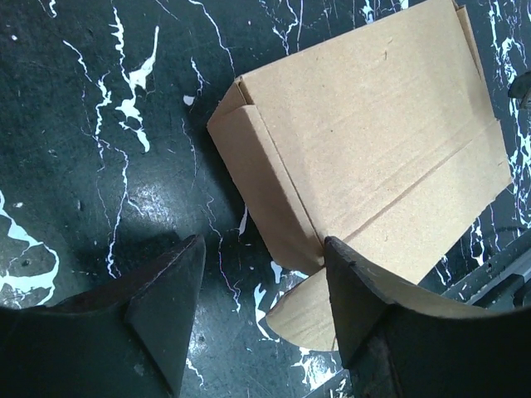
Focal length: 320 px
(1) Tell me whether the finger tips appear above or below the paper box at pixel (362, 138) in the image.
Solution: below
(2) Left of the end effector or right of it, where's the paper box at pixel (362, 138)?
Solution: right
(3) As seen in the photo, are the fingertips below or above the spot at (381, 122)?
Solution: below
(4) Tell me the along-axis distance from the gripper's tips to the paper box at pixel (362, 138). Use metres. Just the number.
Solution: 0.050
